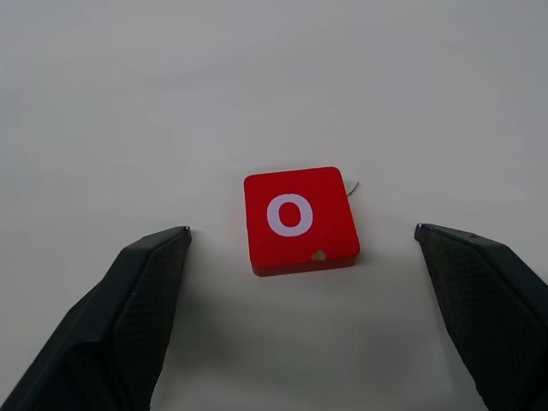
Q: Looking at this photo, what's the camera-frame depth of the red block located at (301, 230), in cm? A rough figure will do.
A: I'd say 10 centimetres.
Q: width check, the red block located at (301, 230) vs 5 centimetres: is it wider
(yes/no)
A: no
